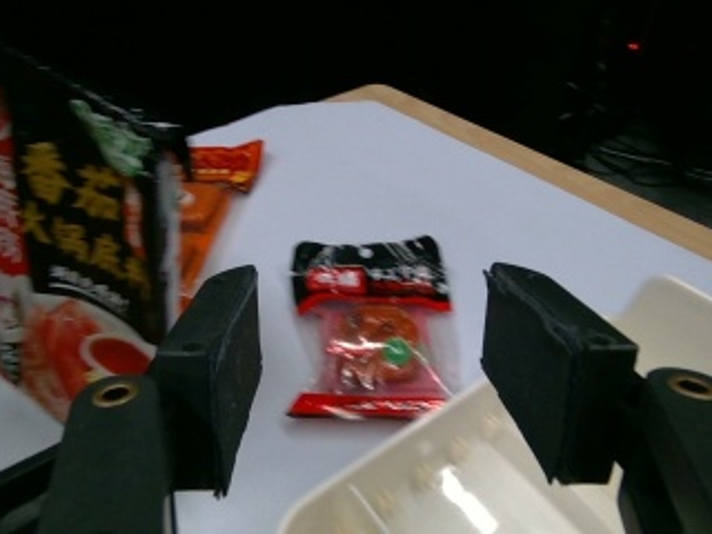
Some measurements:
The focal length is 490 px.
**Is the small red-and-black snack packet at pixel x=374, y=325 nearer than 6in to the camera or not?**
No

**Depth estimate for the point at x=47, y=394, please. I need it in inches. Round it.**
10in

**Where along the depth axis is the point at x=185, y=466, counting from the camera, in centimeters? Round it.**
7cm

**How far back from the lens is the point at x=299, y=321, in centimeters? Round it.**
35cm

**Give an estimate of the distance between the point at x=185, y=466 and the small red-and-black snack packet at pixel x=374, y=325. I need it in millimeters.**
253mm

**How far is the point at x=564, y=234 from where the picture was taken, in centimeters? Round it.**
42cm

